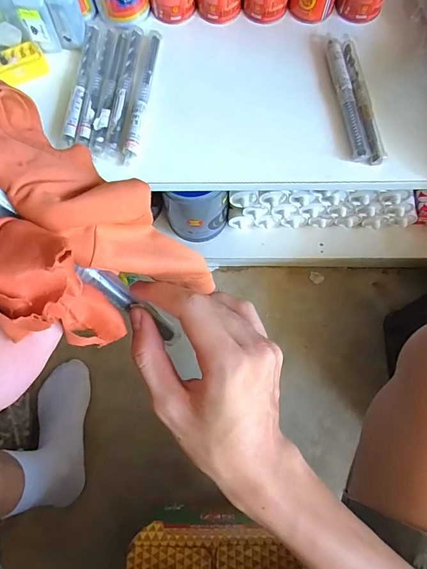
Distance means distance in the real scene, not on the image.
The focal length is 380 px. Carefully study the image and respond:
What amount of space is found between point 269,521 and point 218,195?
1.602 ft

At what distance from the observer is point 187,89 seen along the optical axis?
1.762 ft

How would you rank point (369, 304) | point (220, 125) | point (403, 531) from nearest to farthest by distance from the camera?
point (403, 531), point (220, 125), point (369, 304)

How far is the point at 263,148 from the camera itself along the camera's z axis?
0.564m

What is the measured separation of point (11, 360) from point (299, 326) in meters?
0.615

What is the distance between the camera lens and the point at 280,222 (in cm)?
72.8

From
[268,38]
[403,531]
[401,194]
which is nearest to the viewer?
[403,531]

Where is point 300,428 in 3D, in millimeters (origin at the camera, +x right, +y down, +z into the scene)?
(157, 259, 689)

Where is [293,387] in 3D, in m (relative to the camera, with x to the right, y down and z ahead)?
(0.149, 0.190, 0.712)

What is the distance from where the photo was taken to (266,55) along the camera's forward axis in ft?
1.681

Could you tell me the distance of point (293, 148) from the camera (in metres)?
0.549

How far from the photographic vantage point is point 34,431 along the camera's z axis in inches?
25.98

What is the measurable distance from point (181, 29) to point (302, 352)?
1.833ft

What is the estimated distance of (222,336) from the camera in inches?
8.30

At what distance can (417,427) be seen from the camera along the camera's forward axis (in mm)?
328

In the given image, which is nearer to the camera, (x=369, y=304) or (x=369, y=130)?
(x=369, y=130)

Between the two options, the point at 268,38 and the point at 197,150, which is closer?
the point at 268,38

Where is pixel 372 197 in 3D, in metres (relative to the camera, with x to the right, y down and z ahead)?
(0.262, -0.142, 0.630)

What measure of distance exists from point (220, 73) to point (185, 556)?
2.032 ft

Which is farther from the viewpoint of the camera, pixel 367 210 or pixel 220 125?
pixel 367 210

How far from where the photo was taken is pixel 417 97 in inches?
17.78

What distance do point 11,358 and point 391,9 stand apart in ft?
1.874

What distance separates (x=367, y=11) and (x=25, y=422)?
0.781 meters
